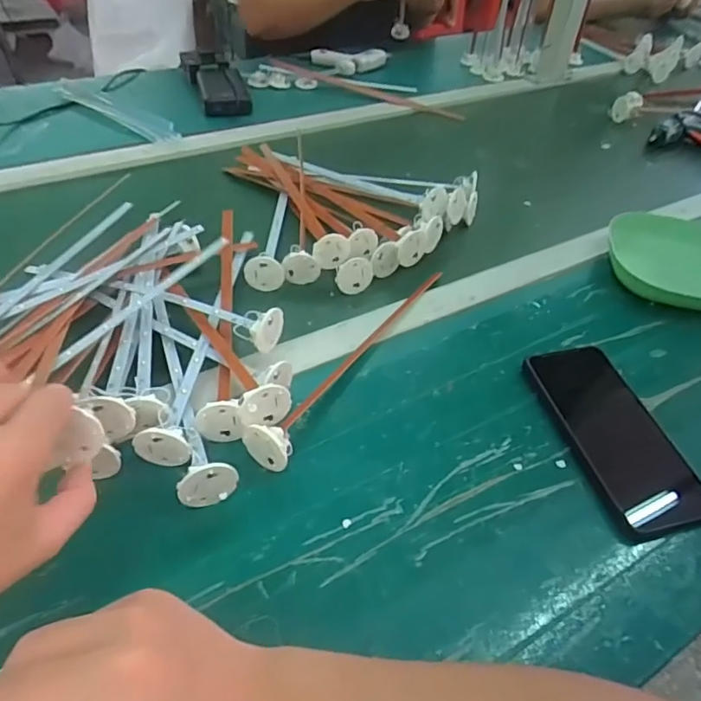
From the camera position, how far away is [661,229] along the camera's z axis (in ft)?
2.02

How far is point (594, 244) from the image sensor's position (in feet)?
1.98

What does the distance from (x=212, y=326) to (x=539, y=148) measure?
64.3cm

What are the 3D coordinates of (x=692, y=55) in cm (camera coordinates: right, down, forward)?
(83.6, -72.0, 129.1)

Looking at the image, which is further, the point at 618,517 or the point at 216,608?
the point at 618,517

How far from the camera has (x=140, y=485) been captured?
1.184 ft

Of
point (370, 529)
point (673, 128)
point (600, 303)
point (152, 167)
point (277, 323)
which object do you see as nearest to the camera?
point (370, 529)

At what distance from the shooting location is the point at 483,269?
1.933 feet

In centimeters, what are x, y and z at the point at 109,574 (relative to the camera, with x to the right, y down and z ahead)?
(-14.8, 13.7, 32.4)

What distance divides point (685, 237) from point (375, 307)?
372mm

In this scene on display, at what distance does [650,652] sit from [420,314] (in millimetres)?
312

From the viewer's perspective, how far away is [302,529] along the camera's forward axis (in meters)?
0.35

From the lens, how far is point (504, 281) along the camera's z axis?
1.869 ft

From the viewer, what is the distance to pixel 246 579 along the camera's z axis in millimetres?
328

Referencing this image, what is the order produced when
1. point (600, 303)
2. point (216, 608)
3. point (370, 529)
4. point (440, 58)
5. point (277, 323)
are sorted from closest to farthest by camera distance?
point (216, 608)
point (370, 529)
point (277, 323)
point (600, 303)
point (440, 58)

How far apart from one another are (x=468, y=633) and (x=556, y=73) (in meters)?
1.11

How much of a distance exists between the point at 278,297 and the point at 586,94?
861 millimetres

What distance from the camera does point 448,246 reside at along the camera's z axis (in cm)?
62.8

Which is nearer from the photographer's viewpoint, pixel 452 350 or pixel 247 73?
pixel 452 350

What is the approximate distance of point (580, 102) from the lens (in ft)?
3.32

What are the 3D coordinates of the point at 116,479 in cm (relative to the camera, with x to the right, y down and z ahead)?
(-16.0, 8.8, 36.1)

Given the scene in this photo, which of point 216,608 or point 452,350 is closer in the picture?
point 216,608

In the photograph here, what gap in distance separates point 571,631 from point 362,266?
35.2cm
